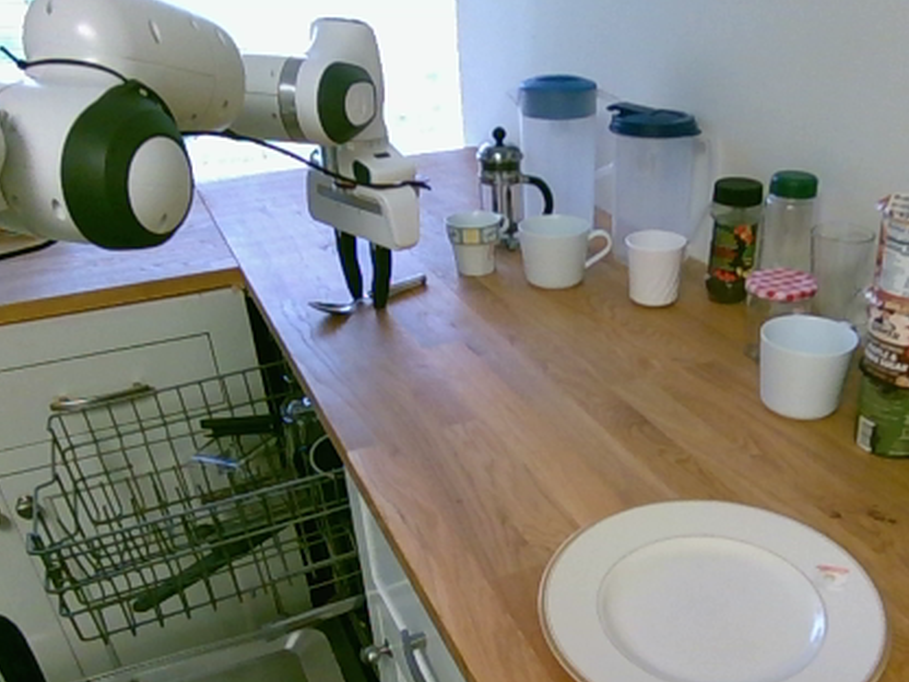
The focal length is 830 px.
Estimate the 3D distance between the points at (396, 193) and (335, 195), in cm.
12.6
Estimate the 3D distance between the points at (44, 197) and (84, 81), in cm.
9.2
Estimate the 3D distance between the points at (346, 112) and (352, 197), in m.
0.161
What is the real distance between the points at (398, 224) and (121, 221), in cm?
47.5
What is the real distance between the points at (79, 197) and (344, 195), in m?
0.549
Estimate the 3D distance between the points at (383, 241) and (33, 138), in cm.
51.7
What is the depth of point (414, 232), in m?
1.045
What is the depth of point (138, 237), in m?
0.597
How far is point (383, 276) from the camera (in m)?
1.106
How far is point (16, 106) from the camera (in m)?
0.560
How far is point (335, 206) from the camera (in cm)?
110.0
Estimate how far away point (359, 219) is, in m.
1.073
